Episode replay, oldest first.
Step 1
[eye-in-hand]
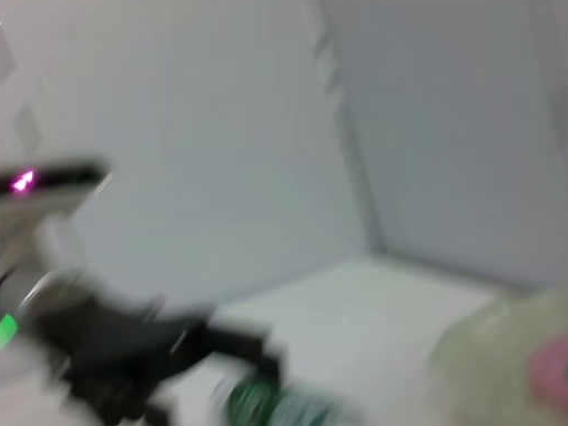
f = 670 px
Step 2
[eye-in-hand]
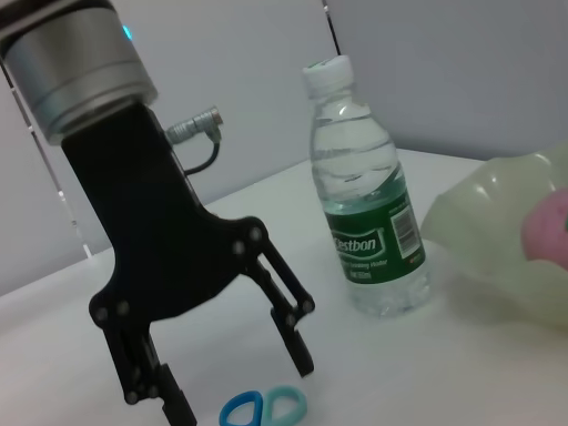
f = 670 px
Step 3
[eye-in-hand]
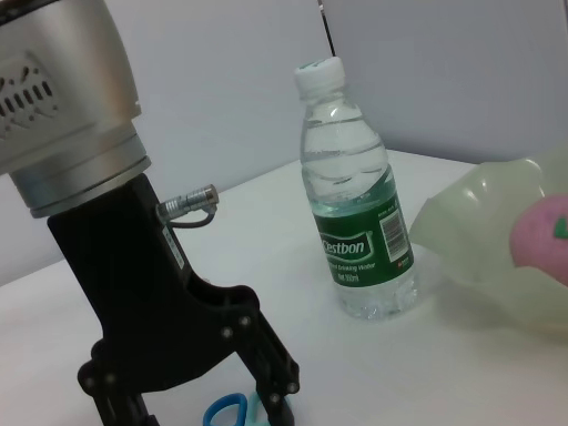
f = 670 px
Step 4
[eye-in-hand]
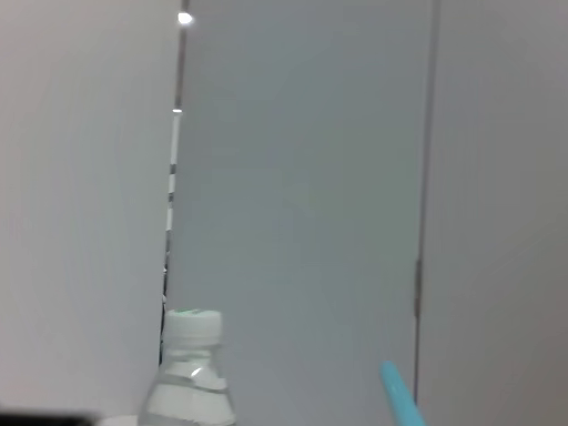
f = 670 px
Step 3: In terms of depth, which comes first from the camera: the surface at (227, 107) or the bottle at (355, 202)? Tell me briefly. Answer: Looks like the bottle at (355, 202).
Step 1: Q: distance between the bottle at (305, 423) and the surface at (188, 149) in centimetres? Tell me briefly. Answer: That's roughly 49.4 cm.
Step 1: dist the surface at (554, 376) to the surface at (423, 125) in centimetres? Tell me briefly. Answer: 37.8 cm or so.
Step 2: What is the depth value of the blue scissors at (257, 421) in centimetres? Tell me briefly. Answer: Around 39.5 cm.
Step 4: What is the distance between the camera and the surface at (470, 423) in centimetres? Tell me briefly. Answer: Estimated at 51.1 cm.
